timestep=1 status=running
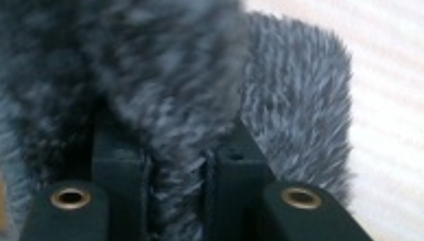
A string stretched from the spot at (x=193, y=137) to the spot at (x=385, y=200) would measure 0.124 meters.
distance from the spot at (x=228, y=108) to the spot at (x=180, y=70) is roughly 0.012 meters
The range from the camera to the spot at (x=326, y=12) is 0.208 meters.
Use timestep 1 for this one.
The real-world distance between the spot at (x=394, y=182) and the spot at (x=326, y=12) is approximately 0.072 meters.
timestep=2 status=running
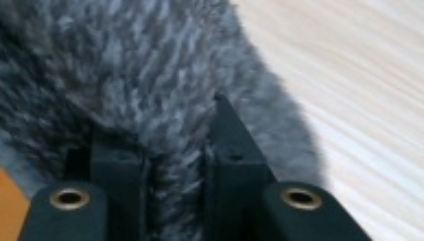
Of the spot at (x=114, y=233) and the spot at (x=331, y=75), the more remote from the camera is the spot at (x=331, y=75).
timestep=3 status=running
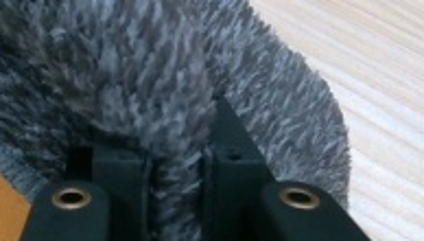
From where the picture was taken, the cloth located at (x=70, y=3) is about 0.071 meters away.
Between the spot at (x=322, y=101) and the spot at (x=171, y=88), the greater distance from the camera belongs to the spot at (x=322, y=101).
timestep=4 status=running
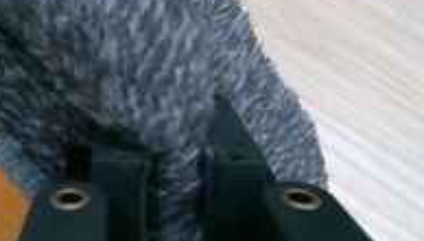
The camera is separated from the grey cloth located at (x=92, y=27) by 0.073 meters.
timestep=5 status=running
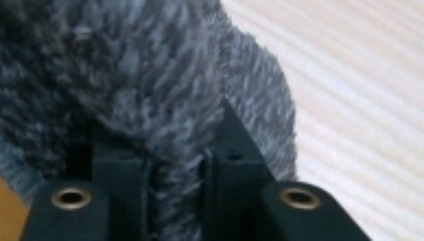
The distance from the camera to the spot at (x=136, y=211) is 0.077 meters.
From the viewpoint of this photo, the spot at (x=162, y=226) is 0.084 meters away.
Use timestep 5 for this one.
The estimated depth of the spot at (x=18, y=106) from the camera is 0.079 meters.
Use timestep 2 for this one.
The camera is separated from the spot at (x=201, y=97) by 0.084 meters.
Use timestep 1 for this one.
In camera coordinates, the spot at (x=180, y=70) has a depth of 0.078 meters.
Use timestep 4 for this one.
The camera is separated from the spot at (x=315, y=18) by 0.317 meters.
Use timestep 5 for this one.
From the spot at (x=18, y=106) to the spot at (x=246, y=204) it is 0.042 meters.
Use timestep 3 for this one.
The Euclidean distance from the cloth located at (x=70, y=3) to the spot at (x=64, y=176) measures 0.030 meters.
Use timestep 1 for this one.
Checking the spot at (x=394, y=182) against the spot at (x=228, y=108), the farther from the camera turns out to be the spot at (x=394, y=182).
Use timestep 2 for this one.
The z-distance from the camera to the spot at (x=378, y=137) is 0.294 meters.
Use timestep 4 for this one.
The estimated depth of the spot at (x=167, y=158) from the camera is 0.080 meters.
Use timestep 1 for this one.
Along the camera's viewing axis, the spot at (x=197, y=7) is 0.076 meters out.
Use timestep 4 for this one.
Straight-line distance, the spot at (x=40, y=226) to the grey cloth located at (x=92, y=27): 0.032 meters.
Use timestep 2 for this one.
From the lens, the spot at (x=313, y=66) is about 0.307 meters away.
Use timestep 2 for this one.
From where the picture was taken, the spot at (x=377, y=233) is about 0.264 meters away.
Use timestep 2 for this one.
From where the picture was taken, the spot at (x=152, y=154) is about 0.081 meters away.
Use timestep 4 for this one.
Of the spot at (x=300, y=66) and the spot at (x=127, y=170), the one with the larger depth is the spot at (x=300, y=66).
